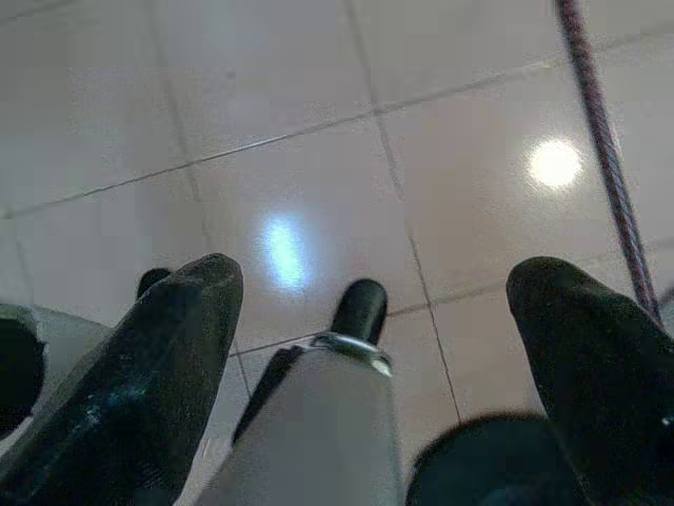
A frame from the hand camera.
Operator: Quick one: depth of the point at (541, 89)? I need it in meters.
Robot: 0.630 meters.
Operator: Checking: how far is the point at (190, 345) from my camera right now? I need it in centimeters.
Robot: 7.1 centimeters.
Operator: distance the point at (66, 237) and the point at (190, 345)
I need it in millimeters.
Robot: 694 millimeters.
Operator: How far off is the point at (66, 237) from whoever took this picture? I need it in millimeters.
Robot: 645 millimeters.
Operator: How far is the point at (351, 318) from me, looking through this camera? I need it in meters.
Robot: 0.614 meters.
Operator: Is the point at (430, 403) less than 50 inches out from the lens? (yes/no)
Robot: Yes.
